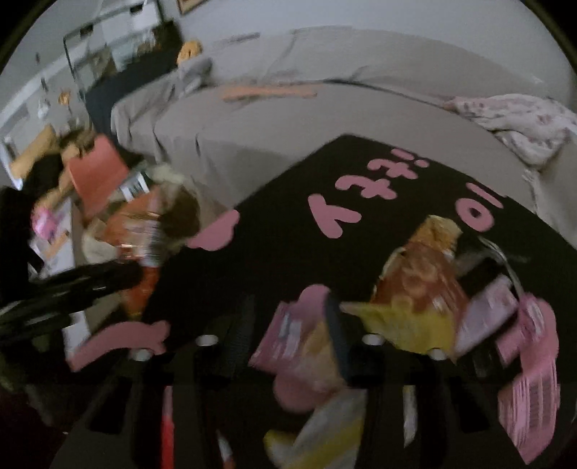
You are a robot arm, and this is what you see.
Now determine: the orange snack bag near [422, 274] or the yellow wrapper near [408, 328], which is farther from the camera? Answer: The orange snack bag.
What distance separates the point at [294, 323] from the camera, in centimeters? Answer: 16.5 cm.
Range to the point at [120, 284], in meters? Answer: 0.122 m.
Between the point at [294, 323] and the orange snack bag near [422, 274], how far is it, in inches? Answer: 4.0 in.
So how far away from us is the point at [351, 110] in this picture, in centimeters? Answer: 52.2 cm.
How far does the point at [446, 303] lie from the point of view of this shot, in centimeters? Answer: 12.1 cm.
